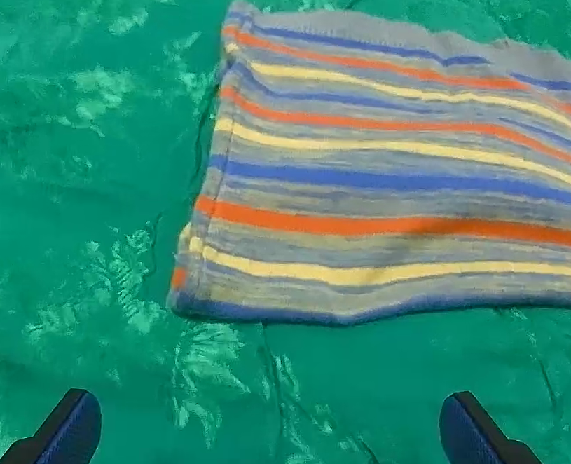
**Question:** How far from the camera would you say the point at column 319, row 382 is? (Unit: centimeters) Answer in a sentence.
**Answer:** The estimated depth of the point at column 319, row 382 from the camera is 18.0 centimeters.

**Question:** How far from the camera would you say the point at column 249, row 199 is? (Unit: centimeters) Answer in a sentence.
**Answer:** The estimated depth of the point at column 249, row 199 from the camera is 22.6 centimeters.

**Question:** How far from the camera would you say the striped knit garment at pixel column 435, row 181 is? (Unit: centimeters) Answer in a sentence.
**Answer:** The estimated depth of the striped knit garment at pixel column 435, row 181 from the camera is 23.9 centimeters.

